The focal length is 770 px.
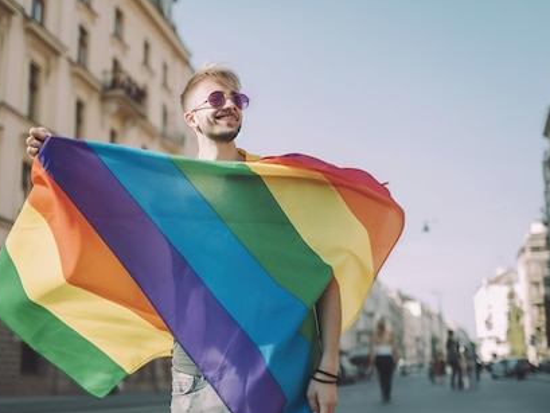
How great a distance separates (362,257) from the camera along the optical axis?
2.44 m

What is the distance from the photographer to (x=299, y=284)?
2.32 metres

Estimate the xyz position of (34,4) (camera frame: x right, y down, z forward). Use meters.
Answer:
(-8.45, -7.08, 26.73)

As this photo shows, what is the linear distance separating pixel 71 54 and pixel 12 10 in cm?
500

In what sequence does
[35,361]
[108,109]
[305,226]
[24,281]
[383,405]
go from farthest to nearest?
[108,109] > [35,361] > [383,405] > [24,281] > [305,226]

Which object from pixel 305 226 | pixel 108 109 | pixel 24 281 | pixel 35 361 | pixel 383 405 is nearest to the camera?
pixel 305 226

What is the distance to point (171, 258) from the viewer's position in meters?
2.41

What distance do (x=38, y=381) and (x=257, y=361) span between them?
2471 centimetres

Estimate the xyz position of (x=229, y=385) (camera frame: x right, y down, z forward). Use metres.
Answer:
(-0.13, 0.50, 2.14)

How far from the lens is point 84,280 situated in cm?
275

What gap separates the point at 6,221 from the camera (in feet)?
78.2

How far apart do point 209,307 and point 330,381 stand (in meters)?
0.42

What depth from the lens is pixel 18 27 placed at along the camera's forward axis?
25150mm

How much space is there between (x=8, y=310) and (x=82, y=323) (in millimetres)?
312

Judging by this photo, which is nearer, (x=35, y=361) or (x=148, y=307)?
(x=148, y=307)

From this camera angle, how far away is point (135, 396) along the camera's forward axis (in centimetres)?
2640

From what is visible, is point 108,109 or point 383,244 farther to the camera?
point 108,109

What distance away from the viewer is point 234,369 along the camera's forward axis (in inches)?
85.1

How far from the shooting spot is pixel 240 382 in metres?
2.14

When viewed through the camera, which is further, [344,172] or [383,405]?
[383,405]

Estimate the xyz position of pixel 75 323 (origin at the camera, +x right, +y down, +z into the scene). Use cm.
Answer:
(-74, 43, 283)

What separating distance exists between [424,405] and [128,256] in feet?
48.9

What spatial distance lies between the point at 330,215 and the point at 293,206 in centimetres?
12
